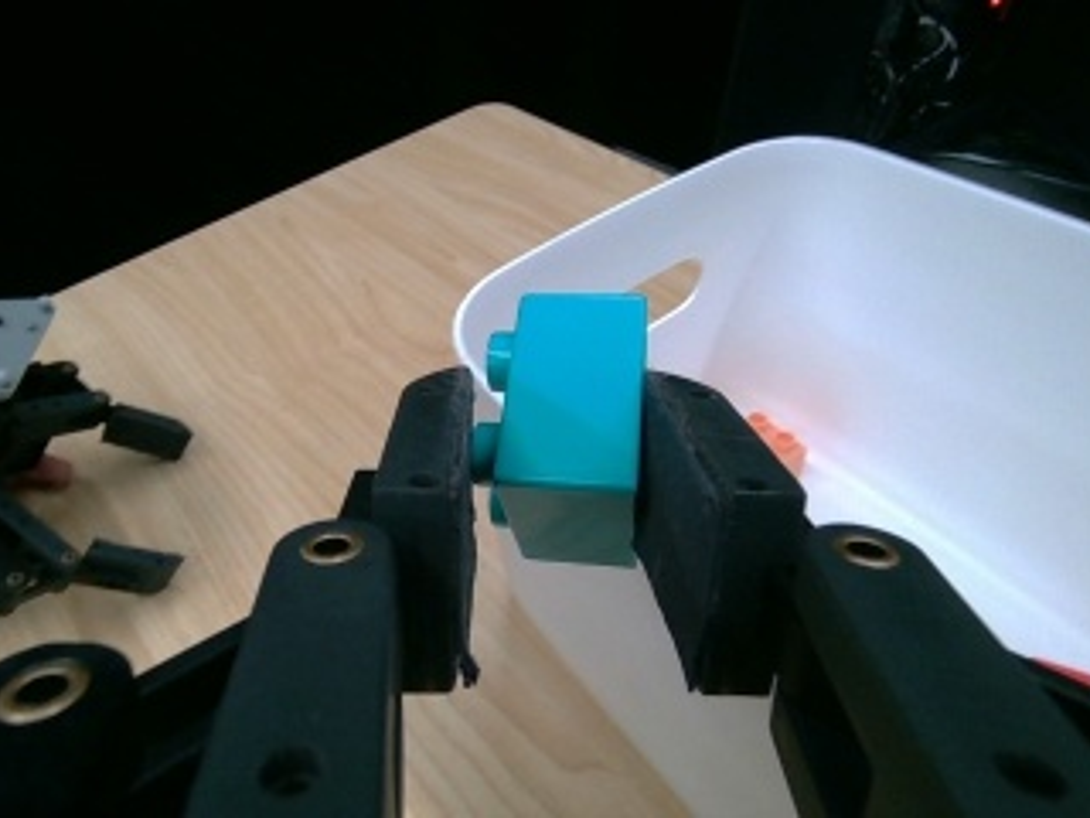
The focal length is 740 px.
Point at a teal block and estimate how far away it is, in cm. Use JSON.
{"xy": [570, 362], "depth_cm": 11.3}
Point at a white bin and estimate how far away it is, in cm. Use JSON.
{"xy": [975, 342], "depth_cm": 26.6}
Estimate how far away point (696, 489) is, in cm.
8.1
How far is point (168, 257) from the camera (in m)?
0.54
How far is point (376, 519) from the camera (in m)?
0.08
